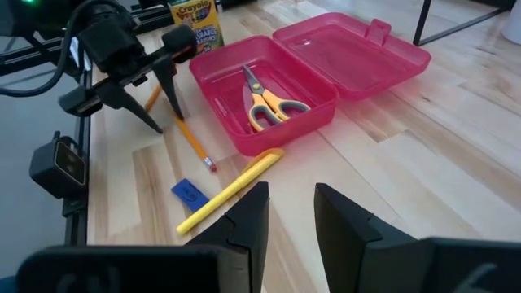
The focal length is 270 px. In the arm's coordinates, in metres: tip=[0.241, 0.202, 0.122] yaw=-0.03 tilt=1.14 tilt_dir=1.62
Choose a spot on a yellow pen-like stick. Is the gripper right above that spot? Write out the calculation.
Yellow pen-like stick: at (266, 161)
Going straight down, the gripper lands at: (306, 290)
Gap right in the picture ≈ -0.029 m
Gap up in the picture ≈ 0.126 m
Picture right, in the arm's axes = (cos(yaw), sin(yaw)) = (cos(-0.03), sin(-0.03)) = (1.000, -0.030)
Picture up, in the arm's axes = (-sin(yaw), cos(yaw)) = (0.030, 1.000)
Move = gap right × picture right + gap up × picture up = -0.029 × (1.000, -0.030) + 0.126 × (0.030, 1.000) = (-0.025, 0.127) m
Goal = tip + move = (0.241, 0.202) + (-0.025, 0.127) = (0.216, 0.329) m
Length of the move = √((-0.025)² + 0.127²) = 0.129 m
Lined up (within 0.02 m)? 0.129 ≥ 0.02, so no
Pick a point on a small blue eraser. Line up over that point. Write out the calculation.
Small blue eraser: at (185, 190)
Going straight down, the gripper lands at: (306, 290)
Gap right in the picture ≈ -0.117 m
Gap up in the picture ≈ 0.099 m
Picture right, in the arm's axes = (cos(yaw), sin(yaw)) = (cos(-0.03), sin(-0.03)) = (1.000, -0.030)
Picture up, in the arm's axes = (-sin(yaw), cos(yaw)) = (0.030, 1.000)
Move = gap right × picture right + gap up × picture up = -0.117 × (1.000, -0.030) + 0.099 × (0.030, 1.000) = (-0.114, 0.103) m
Goal = tip + move = (0.241, 0.202) + (-0.114, 0.103) = (0.127, 0.305) m
Length of the move = √((-0.114)² + 0.103²) = 0.154 m
Lined up to begin with (within 0.02 m)? 0.154 ≥ 0.02, so no
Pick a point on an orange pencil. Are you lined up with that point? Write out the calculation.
Orange pencil: at (152, 98)
Going straight down, the gripper lands at: (306, 290)
Gap right in the picture ≈ -0.216 m
Gap up in the picture ≈ 0.289 m
Picture right, in the arm's axes = (cos(yaw), sin(yaw)) = (cos(-0.03), sin(-0.03)) = (1.000, -0.030)
Picture up, in the arm's axes = (-sin(yaw), cos(yaw)) = (0.030, 1.000)
Move = gap right × picture right + gap up × picture up = -0.216 × (1.000, -0.030) + 0.289 × (0.030, 1.000) = (-0.207, 0.295) m
Goal = tip + move = (0.241, 0.202) + (-0.207, 0.295) = (0.034, 0.497) m
Length of the move = √((-0.207)² + 0.295²) = 0.360 m
Lined up (within 0.02 m)? 0.360 ≥ 0.02, so no
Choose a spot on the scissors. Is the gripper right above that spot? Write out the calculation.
Scissors: at (270, 105)
Going straight down, the gripper lands at: (306, 290)
Gap right in the picture ≈ -0.024 m
Gap up in the picture ≈ 0.221 m
Picture right, in the arm's axes = (cos(yaw), sin(yaw)) = (cos(-0.03), sin(-0.03)) = (1.000, -0.030)
Picture up, in the arm's axes = (-sin(yaw), cos(yaw)) = (0.030, 1.000)
Move = gap right × picture right + gap up × picture up = -0.024 × (1.000, -0.030) + 0.221 × (0.030, 1.000) = (-0.017, 0.222) m
Goal = tip + move = (0.241, 0.202) + (-0.017, 0.222) = (0.224, 0.424) m
Length of the move = √((-0.017)² + 0.222²) = 0.223 m
Lined up (within 0.02 m)? 0.223 ≥ 0.02, so no
